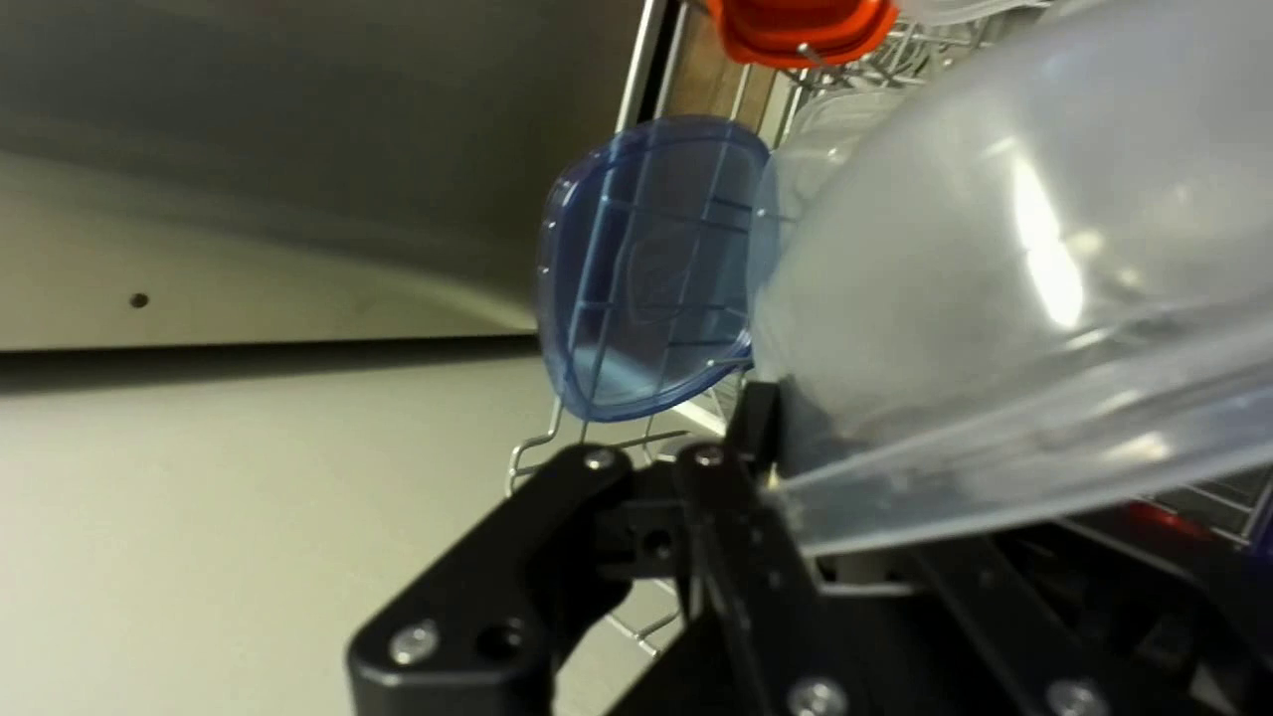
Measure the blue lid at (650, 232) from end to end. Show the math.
Physical span ≈ 17.8 cm
Edge pixels: (633, 418), (661, 119)
Span in the image = √((661 − 633)² + (418 − 119)²) = 300 px
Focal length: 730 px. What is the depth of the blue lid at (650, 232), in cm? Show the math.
Distance from the camera = focal length × physical span / span in the image = 730 × 17.8 / 300 = 43.3 cm
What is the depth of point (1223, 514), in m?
0.360
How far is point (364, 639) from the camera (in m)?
0.085
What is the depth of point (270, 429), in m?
0.718
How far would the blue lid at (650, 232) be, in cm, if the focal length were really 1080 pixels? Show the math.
Distance from the camera = focal length × physical span / span in the image = 1080 × 17.8 / 300 = 64.1 cm
